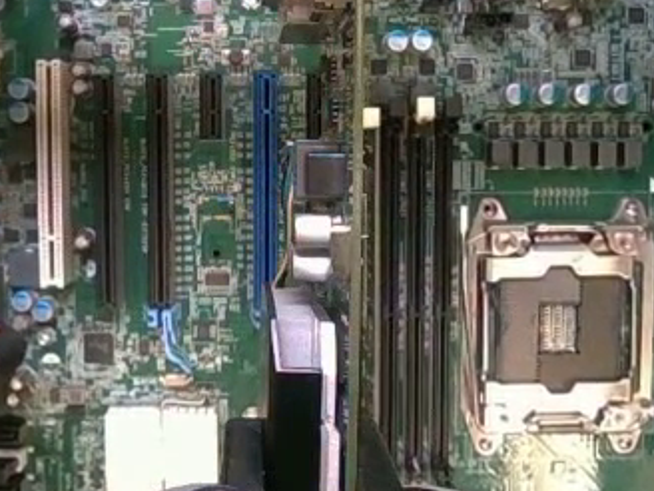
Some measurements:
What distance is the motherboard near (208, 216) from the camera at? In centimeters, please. The camera is 30.5 centimeters from the motherboard near (208, 216).
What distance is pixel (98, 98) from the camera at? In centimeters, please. The camera is 29.3 centimeters from pixel (98, 98).
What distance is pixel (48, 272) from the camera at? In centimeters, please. The camera is 29.0 centimeters from pixel (48, 272).
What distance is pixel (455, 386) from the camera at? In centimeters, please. The camera is 32.2 centimeters from pixel (455, 386).
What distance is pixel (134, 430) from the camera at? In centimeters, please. The camera is 31.0 centimeters from pixel (134, 430).
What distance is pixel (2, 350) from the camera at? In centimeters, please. The camera is 24.4 centimeters from pixel (2, 350).
